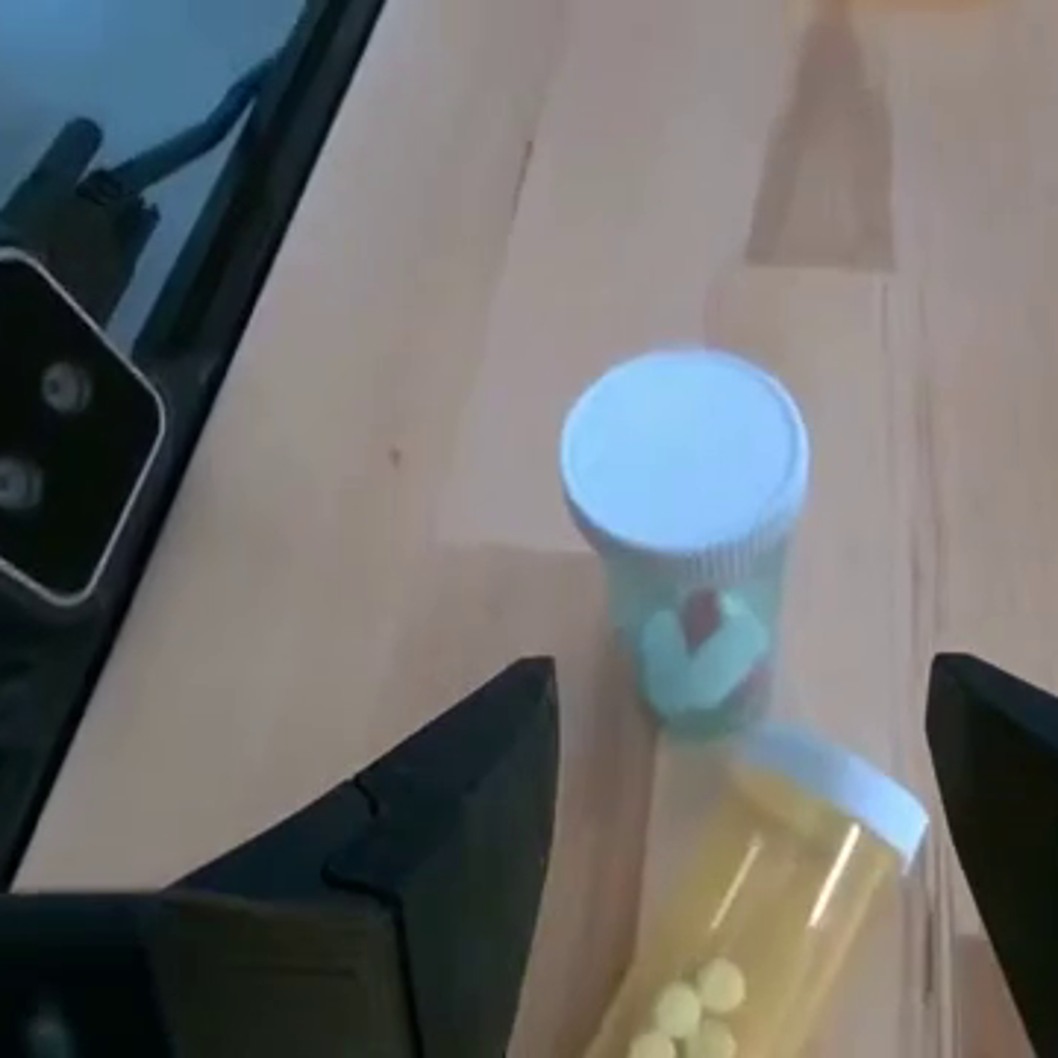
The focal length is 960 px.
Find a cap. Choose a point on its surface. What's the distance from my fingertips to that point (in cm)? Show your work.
Where the fingertips would meet: at (760, 691), depth ≈ 10.9 cm
Cap: at (686, 456), depth ≈ 10.2 cm
Ahead = object depth − fingertip depth = 10.2 − 10.9 = -0.7 cm
Right of the fingertips ≈ -0.9 cm
Down from the fingertips ≈ -2.6 cm
Total distance = √(ahead² + right² + down²) = √((-0.7)² + (-0.9)² + (-2.6)²) = 2.8 cm
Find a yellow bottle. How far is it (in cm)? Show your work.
Pixel: (815, 827)
Opposite edges: (680, 885), (838, 964)
Apparent size = √((838 − 680)² + (964 − 885)²) = 177 px
Physical size ≈ 2.3 cm
Depth = focal length × physical size / apparent size = 960 × 2.3 / 177 = 12.5 cm
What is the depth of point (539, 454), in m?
0.176
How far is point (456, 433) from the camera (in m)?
0.179
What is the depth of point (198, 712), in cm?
15.3
